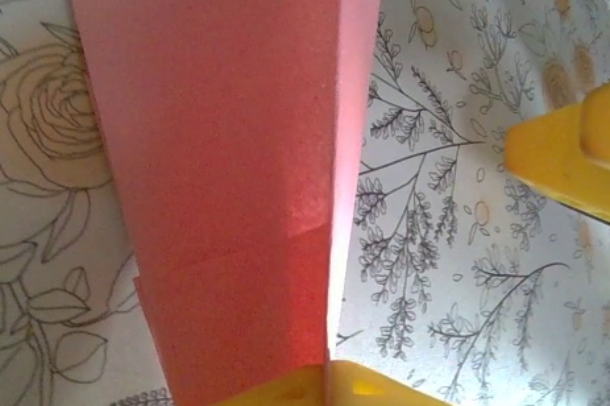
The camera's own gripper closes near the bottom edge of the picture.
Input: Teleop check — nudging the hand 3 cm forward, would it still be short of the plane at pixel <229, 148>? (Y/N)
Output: N
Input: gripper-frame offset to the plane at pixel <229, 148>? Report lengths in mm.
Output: 18 mm left, 41 mm up, 15 mm forward
